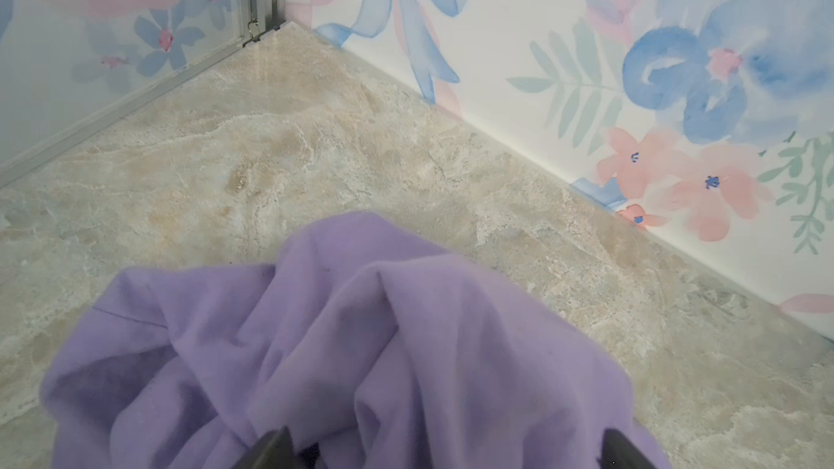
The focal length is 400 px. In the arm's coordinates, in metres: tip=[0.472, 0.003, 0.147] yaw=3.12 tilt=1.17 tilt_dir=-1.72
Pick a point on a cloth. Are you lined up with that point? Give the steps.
Cloth: at (454, 399)
Spot straight below the gripper: (436, 456)
Error right in the picture ≈ 0.003 m
Error up in the picture ≈ 0.011 m
Picture right, in the arm's axes = (cos(yaw), sin(yaw)) = (cos(3.12), sin(3.12)) = (-1.000, 0.022)
Picture up, in the arm's axes = (-sin(yaw), cos(yaw)) = (-0.022, -1.000)
Move = error right × picture right + error up × picture up = 0.003 × (-1.000, 0.022) + 0.011 × (-0.022, -1.000) = (-0.003, -0.011) m
Goal = tip + move = (0.472, 0.003) + (-0.003, -0.011) = (0.469, -0.008) m
Length of the move = √((-0.003)² + (-0.011)²) = 0.011 m
Lined up (within 0.02 m)? 0.011 < 0.02, so yes
